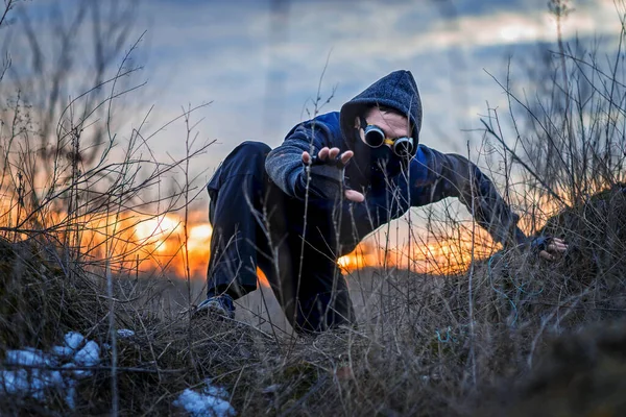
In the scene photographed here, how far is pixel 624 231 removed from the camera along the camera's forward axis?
3299 mm

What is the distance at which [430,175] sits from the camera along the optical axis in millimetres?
4230

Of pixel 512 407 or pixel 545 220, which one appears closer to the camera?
pixel 512 407

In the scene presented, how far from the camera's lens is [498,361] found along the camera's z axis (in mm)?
2133

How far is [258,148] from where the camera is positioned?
155 inches

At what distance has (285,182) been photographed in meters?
3.37

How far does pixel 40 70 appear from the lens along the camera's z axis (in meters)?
3.77

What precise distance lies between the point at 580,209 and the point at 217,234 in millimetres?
1899

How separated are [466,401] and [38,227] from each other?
6.56ft

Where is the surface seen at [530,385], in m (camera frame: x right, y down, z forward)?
(0.44, 0.36, 1.40)

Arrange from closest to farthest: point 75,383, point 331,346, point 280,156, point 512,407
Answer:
point 512,407
point 75,383
point 331,346
point 280,156

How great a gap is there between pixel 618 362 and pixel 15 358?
1.78 meters

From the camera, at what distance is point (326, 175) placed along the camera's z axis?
10.5 feet

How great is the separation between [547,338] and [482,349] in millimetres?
413

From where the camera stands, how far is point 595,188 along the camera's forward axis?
361cm

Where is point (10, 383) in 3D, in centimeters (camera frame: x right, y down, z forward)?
(-91, 53, 208)

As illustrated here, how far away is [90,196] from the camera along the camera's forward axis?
310cm

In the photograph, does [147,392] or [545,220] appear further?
[545,220]

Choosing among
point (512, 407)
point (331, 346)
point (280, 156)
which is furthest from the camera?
point (280, 156)

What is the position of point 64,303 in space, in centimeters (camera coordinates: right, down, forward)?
(-93, 36, 258)

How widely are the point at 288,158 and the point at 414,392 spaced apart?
168cm

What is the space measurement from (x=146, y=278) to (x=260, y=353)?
1048 mm

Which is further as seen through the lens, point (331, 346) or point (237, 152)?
point (237, 152)
